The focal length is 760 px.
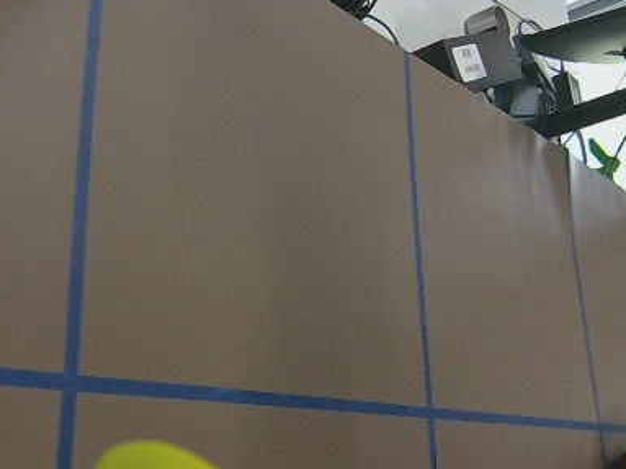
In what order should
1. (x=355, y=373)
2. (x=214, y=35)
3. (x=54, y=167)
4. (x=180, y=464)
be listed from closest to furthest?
(x=180, y=464) < (x=54, y=167) < (x=214, y=35) < (x=355, y=373)

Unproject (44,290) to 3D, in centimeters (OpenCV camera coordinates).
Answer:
(-16.4, 3.4, 45.9)

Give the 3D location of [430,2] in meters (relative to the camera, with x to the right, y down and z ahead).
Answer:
(0.162, -0.321, 1.039)

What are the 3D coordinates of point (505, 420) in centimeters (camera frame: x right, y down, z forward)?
(19.9, 19.2, 81.1)

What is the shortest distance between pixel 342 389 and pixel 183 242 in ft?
0.64

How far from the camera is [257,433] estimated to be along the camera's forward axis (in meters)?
0.57

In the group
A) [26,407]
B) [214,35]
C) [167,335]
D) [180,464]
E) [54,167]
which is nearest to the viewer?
[180,464]

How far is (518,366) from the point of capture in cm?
85.8

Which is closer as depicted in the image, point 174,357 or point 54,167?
point 54,167

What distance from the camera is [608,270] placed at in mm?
1105

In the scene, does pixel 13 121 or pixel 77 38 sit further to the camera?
pixel 77 38

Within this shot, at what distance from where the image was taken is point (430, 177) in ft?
2.60

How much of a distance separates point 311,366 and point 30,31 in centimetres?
33.0

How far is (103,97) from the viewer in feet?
1.68

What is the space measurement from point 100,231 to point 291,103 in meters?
0.23

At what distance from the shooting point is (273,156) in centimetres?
62.5

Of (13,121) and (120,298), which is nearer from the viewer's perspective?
(13,121)

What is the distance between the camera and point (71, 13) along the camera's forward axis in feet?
1.66

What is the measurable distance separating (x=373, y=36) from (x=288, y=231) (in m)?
0.25

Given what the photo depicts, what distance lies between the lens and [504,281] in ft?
2.86

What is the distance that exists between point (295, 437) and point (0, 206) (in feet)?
0.93

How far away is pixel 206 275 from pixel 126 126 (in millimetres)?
122

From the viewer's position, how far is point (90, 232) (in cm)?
48.8
